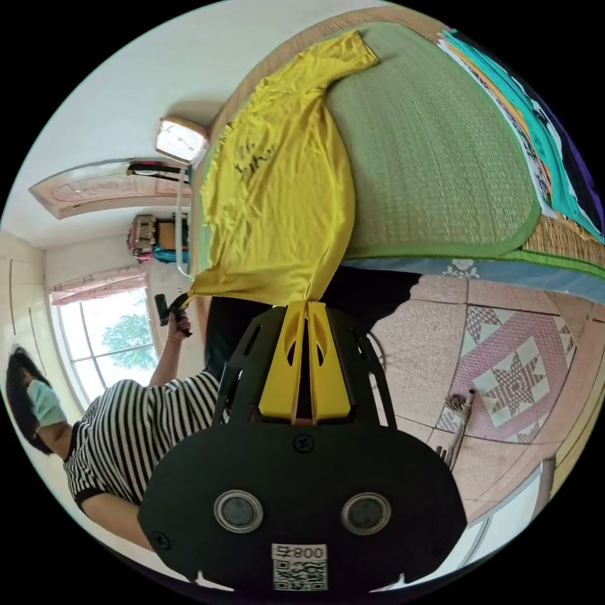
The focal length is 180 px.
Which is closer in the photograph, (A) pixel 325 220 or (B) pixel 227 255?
(A) pixel 325 220

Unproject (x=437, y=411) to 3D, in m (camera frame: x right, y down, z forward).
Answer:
(0.563, 0.439, 0.546)

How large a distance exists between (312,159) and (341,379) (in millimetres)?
302

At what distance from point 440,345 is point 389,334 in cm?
21.3

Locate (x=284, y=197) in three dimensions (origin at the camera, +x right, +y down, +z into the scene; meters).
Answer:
(-0.035, -0.194, 0.278)

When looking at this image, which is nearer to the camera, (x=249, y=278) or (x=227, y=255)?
(x=249, y=278)

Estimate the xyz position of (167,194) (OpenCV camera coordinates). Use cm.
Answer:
(-145.6, -120.3, 131.3)

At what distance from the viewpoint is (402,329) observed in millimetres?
636

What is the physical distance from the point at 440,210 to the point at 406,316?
0.57 m

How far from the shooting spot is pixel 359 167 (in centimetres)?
17.9

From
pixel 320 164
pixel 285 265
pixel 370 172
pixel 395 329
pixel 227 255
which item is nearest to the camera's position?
pixel 370 172

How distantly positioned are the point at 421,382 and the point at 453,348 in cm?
20.0

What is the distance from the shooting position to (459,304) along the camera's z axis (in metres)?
0.46

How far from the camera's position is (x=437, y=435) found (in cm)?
54.2

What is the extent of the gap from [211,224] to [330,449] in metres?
0.73

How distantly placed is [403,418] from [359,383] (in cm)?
89.7

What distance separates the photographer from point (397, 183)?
152 millimetres

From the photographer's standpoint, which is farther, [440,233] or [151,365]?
[151,365]

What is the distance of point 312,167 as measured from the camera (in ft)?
0.74

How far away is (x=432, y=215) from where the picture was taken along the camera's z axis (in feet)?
0.45

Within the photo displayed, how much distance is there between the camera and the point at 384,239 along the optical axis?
0.18 meters

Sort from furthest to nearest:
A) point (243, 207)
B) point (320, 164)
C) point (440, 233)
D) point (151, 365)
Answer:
point (151, 365), point (243, 207), point (320, 164), point (440, 233)

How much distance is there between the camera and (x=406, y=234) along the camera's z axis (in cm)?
16.0
